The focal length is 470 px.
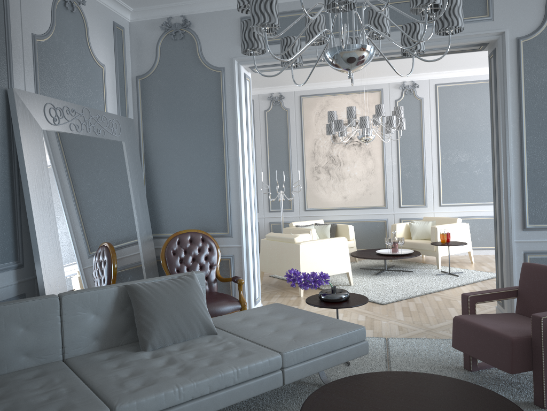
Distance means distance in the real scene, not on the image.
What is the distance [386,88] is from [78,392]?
6426 millimetres

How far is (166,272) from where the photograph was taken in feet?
12.3

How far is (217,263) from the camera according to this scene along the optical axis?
3.96 meters

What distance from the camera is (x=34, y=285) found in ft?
9.59

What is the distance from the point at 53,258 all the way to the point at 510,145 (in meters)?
3.27

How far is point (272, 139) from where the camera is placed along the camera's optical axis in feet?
25.2

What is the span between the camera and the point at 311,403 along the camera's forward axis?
1.98 metres

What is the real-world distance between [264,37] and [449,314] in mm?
3033

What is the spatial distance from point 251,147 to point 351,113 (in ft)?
6.09

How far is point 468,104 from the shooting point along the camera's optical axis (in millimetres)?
7027

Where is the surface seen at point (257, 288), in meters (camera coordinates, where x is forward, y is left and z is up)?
(4.24, 0.14, -0.81)

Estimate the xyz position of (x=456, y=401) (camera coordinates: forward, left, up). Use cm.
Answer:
(195, -75, -84)

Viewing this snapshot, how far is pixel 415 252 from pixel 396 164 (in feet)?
5.64

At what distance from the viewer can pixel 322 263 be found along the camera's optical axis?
16.7 ft

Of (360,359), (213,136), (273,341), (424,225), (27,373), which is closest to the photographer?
(27,373)

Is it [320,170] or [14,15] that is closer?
[14,15]

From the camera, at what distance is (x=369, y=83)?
7.31 meters

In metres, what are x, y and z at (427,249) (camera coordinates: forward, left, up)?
(6.16, -2.01, -0.68)

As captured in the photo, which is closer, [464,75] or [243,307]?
[243,307]

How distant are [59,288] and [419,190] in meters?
5.64

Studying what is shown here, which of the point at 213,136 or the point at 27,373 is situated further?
the point at 213,136

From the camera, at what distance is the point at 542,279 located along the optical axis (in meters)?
2.73

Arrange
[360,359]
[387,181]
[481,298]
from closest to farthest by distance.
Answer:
[481,298], [360,359], [387,181]
